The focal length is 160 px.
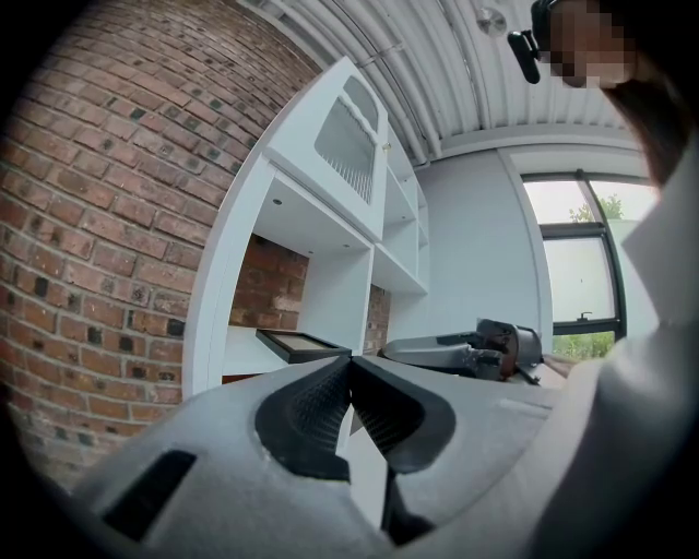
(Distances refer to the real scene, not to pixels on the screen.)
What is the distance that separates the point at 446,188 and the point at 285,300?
158.4 centimetres

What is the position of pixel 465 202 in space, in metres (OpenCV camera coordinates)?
(0.960, -0.618, 1.142)

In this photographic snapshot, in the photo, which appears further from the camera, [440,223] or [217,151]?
[440,223]

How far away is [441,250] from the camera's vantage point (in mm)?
1163

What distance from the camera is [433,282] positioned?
1.104 m

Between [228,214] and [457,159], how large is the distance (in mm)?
1956

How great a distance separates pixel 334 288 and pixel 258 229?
234 mm

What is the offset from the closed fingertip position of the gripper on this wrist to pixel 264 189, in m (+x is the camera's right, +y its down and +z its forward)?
(-0.115, -0.162, 0.068)

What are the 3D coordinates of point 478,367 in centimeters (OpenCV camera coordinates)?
(11.5, 8.2, 11.5)

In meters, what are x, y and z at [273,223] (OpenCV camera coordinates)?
(-0.159, -0.110, 0.313)

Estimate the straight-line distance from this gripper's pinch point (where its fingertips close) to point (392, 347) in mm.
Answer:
43

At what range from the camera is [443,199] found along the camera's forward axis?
1.258 metres

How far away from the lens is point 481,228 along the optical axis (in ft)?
3.388

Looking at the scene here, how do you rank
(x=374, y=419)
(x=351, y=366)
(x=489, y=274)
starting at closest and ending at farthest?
(x=374, y=419) < (x=351, y=366) < (x=489, y=274)

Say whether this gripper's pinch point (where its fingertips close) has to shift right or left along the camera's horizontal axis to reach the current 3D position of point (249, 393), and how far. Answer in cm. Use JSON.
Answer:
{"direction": "left", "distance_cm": 5.4}

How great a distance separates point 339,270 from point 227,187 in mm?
400

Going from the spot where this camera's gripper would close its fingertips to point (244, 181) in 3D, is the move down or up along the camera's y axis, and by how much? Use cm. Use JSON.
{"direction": "up", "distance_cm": 16.6}

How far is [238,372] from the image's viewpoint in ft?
0.471

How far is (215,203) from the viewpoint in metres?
0.348

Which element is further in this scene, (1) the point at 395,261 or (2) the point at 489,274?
(2) the point at 489,274

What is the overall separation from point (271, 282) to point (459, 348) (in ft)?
1.655

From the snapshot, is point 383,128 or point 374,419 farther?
point 383,128

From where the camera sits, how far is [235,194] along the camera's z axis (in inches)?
6.75

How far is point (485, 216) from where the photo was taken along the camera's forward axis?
3.377 ft

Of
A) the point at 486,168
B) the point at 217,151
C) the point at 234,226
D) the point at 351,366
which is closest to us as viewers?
the point at 351,366

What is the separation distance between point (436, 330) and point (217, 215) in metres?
1.202

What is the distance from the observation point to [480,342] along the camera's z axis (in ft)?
0.444
